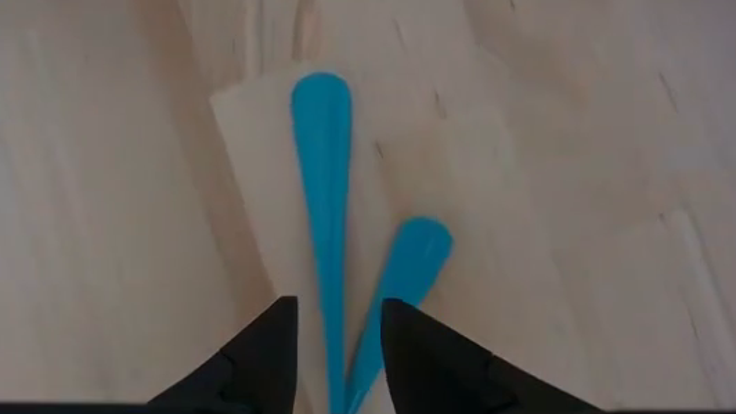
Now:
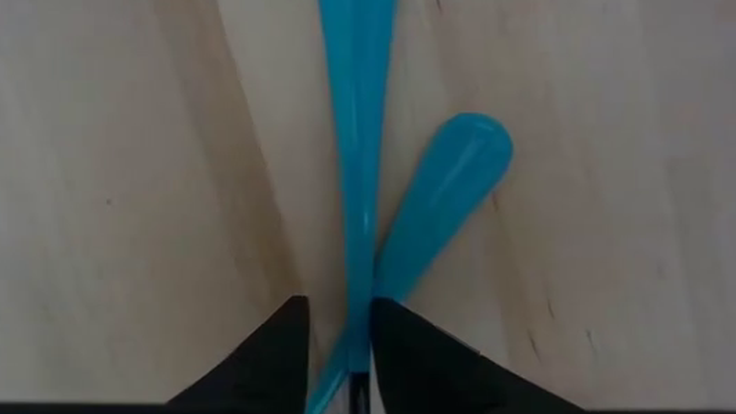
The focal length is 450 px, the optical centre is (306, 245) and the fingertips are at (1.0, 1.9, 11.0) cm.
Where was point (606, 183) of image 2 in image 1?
[510, 271]
